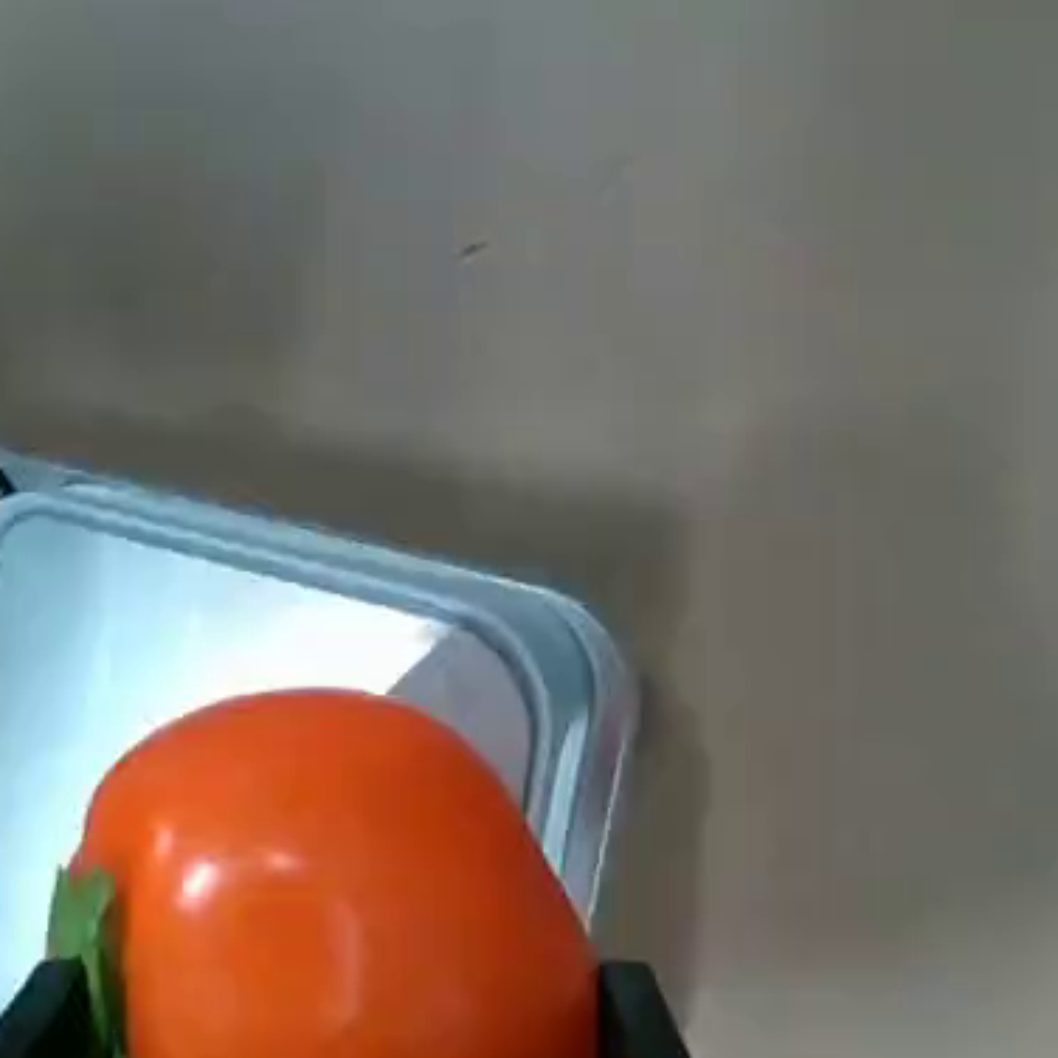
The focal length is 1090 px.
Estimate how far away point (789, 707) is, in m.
0.191
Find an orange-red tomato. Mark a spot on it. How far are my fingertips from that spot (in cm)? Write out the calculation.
Where the fingertips would meet: at (352, 991), depth ≈ 15.6 cm
Orange-red tomato: at (361, 969), depth ≈ 12.2 cm
Forward = object depth - fingertip depth = 12.2 - 15.6 = -3.4 cm
Right of the fingertips ≈ 0.3 cm
Down from the fingertips ≈ -1.4 cm
Total distance = sqrt(forward^2 + right^2 + down^2) = sqrt((-3.4)^2 + 0.3^2 + (-1.4)^2) = 3.7 cm
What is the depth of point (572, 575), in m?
0.208
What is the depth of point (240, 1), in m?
0.226
